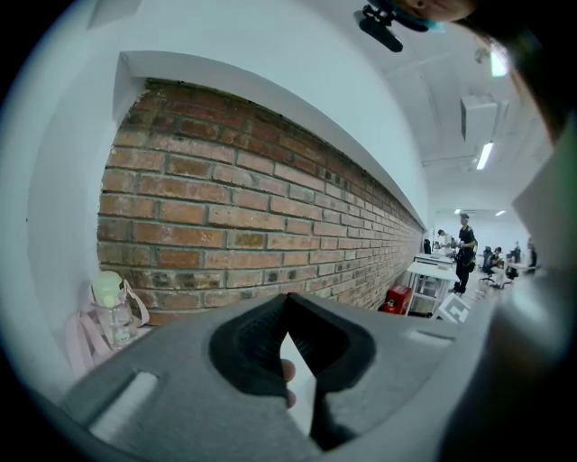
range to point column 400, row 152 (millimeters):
791
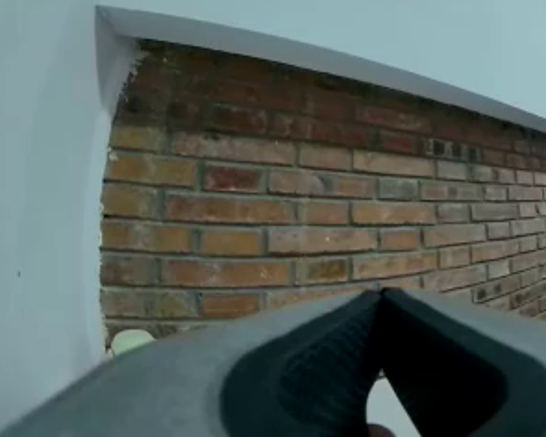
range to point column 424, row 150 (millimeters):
603
